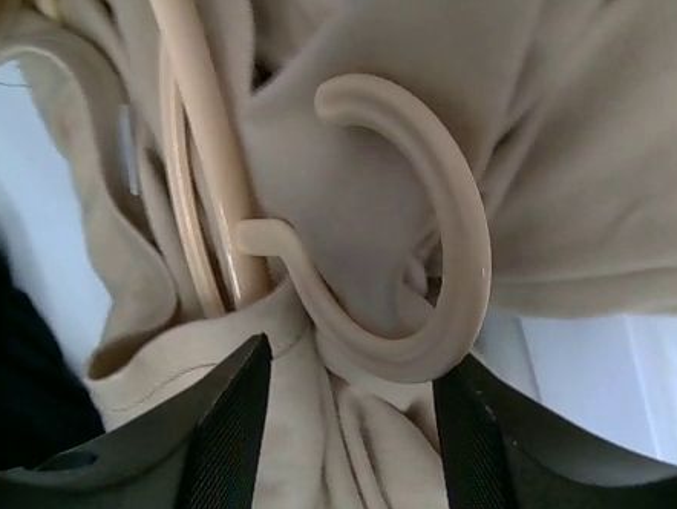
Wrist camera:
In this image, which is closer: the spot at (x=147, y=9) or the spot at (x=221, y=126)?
the spot at (x=221, y=126)
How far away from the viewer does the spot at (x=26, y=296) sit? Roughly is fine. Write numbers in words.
thirty-three centimetres
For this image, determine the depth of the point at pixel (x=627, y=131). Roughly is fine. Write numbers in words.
eleven centimetres
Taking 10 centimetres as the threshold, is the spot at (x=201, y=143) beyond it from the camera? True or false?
true
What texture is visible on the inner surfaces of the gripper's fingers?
Fine parallel ridges
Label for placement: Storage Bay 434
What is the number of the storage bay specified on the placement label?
434
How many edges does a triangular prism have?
Nine edges
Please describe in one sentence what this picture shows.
A close-up view shows a beige, curved hook resembling that of a clothes hanger amid folds of beige fabric, with two dark gripper fingers at the lower edge.
